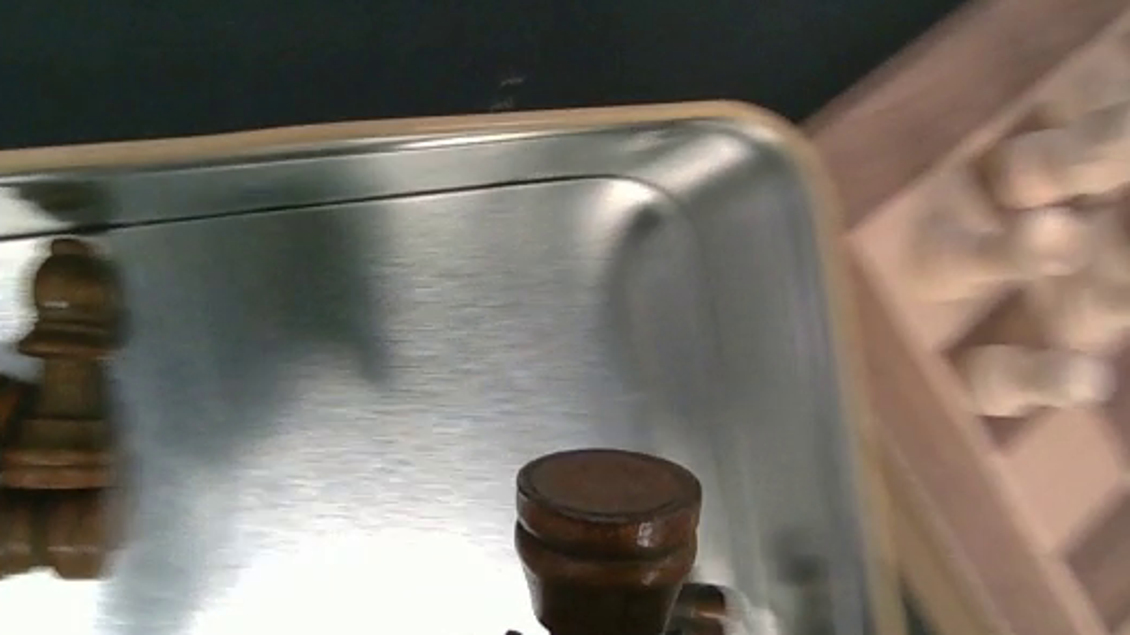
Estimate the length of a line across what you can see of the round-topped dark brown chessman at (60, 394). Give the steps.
Real size ≈ 4.4 cm
Opposite edges: (56, 487), (67, 237)
Apparent size = sqrt((67 - 56)^2 + (487 - 237)^2) = 250 px
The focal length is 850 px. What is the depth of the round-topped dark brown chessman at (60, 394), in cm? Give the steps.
Distance from the camera = focal length * real size / apparent size = 850 * 4.4 / 250 = 15.0 cm
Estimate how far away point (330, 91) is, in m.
0.169
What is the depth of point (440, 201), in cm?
17.3
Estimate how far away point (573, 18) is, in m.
0.184
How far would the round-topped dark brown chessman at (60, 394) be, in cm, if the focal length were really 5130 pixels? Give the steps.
Distance from the camera = focal length * real size / apparent size = 5130 * 4.4 / 250 = 90.3 cm
